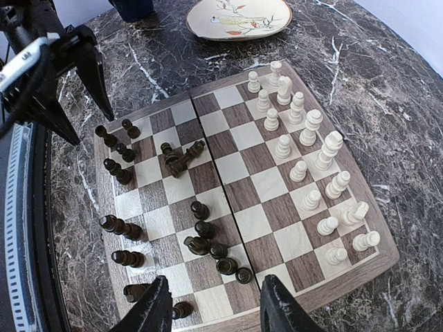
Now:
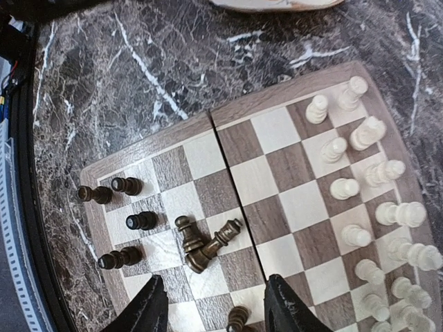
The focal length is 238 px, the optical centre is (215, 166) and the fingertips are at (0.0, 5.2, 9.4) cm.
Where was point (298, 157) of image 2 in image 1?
[242, 109]
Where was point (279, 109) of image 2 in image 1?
[231, 87]
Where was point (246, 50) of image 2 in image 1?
[215, 64]
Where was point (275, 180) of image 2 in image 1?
[227, 122]
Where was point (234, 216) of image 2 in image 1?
[200, 140]
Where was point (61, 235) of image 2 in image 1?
[65, 186]
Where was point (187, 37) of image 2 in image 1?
[178, 58]
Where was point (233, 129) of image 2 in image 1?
[202, 98]
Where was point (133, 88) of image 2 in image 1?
[139, 87]
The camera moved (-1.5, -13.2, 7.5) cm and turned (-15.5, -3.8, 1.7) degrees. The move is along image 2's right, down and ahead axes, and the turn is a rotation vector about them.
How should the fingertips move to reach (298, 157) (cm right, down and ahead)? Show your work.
Match in image 1: (242, 109)
Lens distortion: small
Without the rotation = (242, 109) rotated by (15.5, 3.8, -1.7) degrees = (259, 32)
Parallax in y = 32 − 157 = -125 px
Pixels from centre = 32 − 166 = -134 px
Depth = (focal length × move down − pixels from centre × move ahead) ÷ parallax = (238 × (-13.2) − (-134) × 7.5) ÷ (-125) = (-3141.6 − (-1005)) ÷ (-125) = -2136.6 ÷ (-125) = 17.1 cm
Right of the camera ≈ 6.3 cm
Down from the camera ≈ -0.7 cm
From the fingertips = (right, down, depth) − fingertips = (6.3, -0.7, 17.1) − (0.0, 5.2, 9.4) = (6.3, -5.9, 7.7) cm
Is that point where the fingertips would close? no
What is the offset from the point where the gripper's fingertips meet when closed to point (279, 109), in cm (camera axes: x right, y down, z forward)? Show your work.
Match in image 1: (231, 87)
Lens distortion: small
Without the rotation = (231, 87) rotated by (15.5, 3.8, -1.7) degrees = (247, 5)
Parallax in y = 5 − 109 = -104 px
Pixels from centre = 5 − 166 = -161 px
Depth = (focal length × move down − pixels from centre × move ahead) ÷ parallax = (238 × (-13.2) − (-161) × 7.5) ÷ (-104) = (-3141.6 − (-1207.5)) ÷ (-104) = -1934.1 ÷ (-104) = 18.6 cm
Right of the camera ≈ 5.2 cm
Down from the camera ≈ -4.7 cm
From the fingertips = (right, down, depth) − fingertips = (5.2, -4.7, 18.6) − (0.0, 5.2, 9.4) = (5.2, -9.9, 9.2) cm
Is that point where the fingertips would close? no
